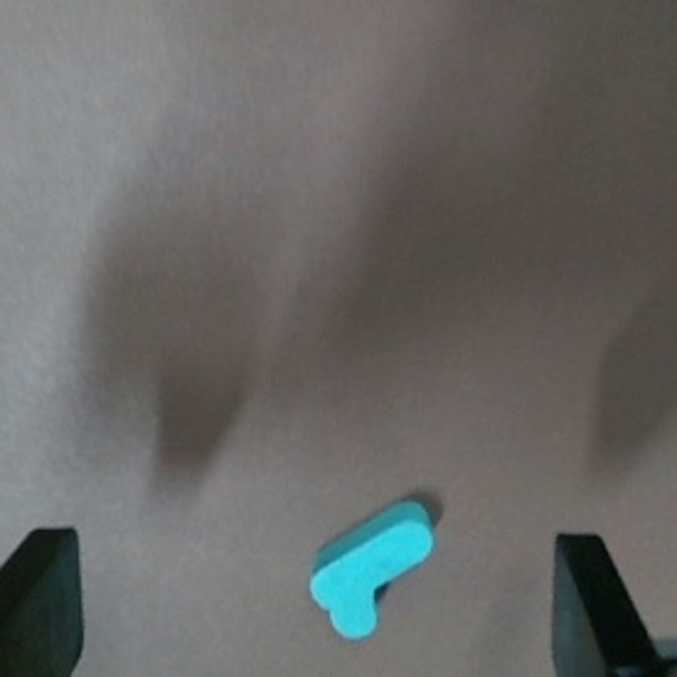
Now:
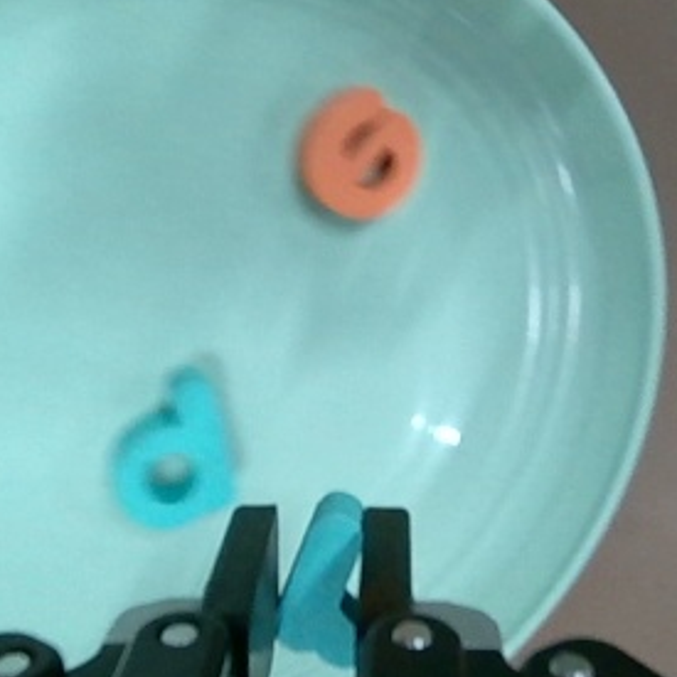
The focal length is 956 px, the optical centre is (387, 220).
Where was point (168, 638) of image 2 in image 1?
on the gripper
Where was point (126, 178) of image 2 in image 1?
out of view
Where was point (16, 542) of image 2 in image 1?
out of view
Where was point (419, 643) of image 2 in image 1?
on the gripper
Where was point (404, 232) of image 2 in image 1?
out of view
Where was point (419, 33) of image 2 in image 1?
out of view
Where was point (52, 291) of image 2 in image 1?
out of view
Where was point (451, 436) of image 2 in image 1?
out of view
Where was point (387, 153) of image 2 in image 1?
out of view
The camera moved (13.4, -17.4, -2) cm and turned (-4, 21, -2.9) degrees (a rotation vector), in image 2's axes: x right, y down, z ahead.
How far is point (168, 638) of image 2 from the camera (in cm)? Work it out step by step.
Same point in image 1: it moves with the camera, so can't triangulate
Estimated depth: about 11.7 cm
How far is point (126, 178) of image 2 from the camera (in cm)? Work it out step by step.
Same point in image 1: out of view, so can't triangulate
Estimated depth: about 18.5 cm
